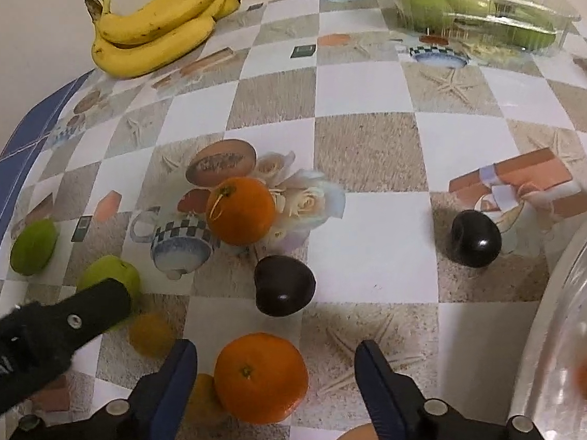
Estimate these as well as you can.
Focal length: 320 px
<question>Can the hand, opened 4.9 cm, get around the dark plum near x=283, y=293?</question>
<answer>Yes.</answer>
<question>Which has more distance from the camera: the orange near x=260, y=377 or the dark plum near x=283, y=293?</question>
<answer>The dark plum.</answer>
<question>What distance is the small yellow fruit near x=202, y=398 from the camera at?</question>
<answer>131 mm.</answer>
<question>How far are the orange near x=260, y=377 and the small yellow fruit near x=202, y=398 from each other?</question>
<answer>35 mm.</answer>
